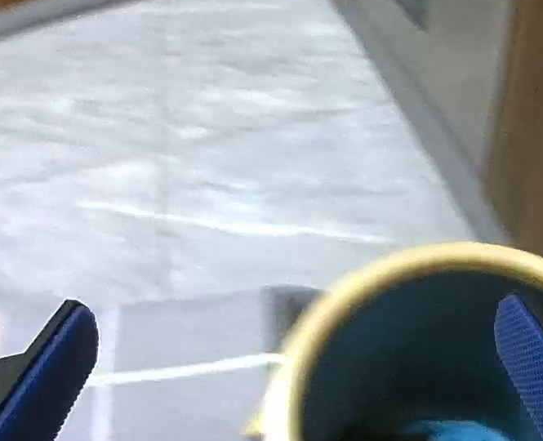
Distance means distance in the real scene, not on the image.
how far between point column 130, row 383 and point column 288, row 322
Roughly is fine.
=> 13 centimetres
How far from the camera would you say point column 363, row 127 is? Roughly is fine.
=> 87 centimetres
Does point column 114, row 213 sit beyond the 40 centimetres mark from the camera? (yes/no)
=> yes
How far is point column 114, row 213 located from point column 304, row 73? Roughly is fine.
=> 48 centimetres
Depth to point column 241, row 100, please. Roughly is fine.
=> 97 centimetres
What is the Euclidean distance between point column 60, row 184 and point column 241, row 100? Roughly is fine.
=> 39 centimetres
From where this photo was taken, how far away is point column 130, row 383? Roughly is fine.
=> 36 centimetres
Give me the range from the camera to point column 288, row 322. Roughly is fine.
=> 38 centimetres
